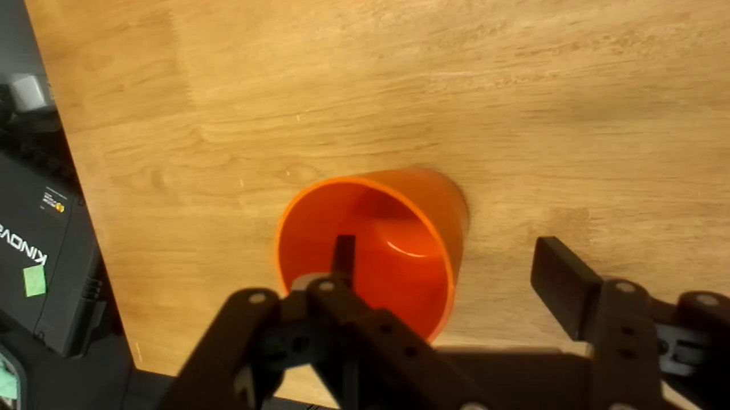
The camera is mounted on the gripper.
- Along the viewing direction, how far away is the spot at (22, 225), in inches? Number only.
= 44.7
- Which lies at a shorter distance from the camera: the spot at (30, 312) or the spot at (567, 54)?
= spot at (567, 54)
- Tell me which of the spot at (490, 34) and the spot at (55, 183) is more distant from the lens.
= spot at (55, 183)
- In this photo, does the spot at (534, 189) lie less than 10 inches from the point the shot was taken from? (yes/no)
= yes
- Find the distance between the spot at (421, 55) and the camera. In inches, please. Number only.
= 8.4
- Not the pixel distance, the real one: how far is the spot at (534, 189) from the spot at (567, 54), in inches? Number only.
= 2.5
- What's the 3D distance the spot at (490, 34) to the spot at (22, 225), in inches? Number only.
= 54.0
- What is the distance between the spot at (55, 183) and the spot at (30, 312), measured point to point, in inches? Number only.
= 14.3
